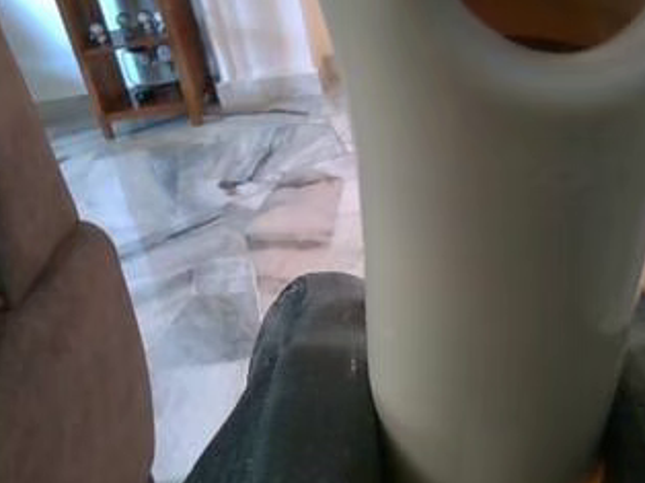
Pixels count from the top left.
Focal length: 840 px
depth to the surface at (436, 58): 0.070 meters.
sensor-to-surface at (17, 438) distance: 0.833 meters.
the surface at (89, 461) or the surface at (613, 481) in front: The surface at (613, 481).
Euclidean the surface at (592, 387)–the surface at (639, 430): 0.008 meters.
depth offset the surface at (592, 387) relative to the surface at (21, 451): -0.771 meters.
